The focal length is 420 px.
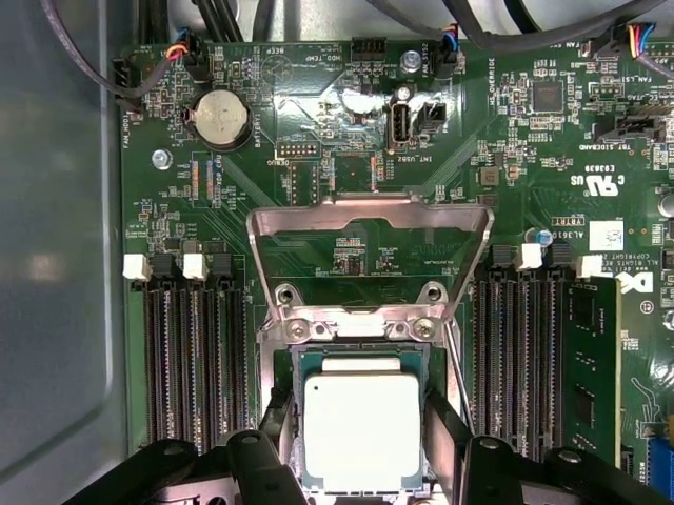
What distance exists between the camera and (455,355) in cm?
15.7

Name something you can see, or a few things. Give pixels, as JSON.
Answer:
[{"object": "cpu cover", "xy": [363, 215]}]

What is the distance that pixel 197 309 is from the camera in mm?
156

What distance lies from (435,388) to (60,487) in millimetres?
126

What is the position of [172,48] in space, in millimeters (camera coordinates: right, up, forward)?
(-53, 69, 135)

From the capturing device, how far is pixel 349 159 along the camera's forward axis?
0.517ft

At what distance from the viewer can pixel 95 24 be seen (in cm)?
14.6

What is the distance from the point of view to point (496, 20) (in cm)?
16.9

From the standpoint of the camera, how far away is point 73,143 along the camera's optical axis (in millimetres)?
134

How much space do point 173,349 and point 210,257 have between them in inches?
1.56

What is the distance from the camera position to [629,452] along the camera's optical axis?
150 mm

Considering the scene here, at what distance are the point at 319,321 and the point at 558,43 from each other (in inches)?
5.41

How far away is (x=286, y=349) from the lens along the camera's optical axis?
0.158 meters

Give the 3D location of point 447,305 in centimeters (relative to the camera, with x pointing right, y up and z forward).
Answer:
(4.2, -1.7, 15.8)

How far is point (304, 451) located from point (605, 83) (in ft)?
0.583
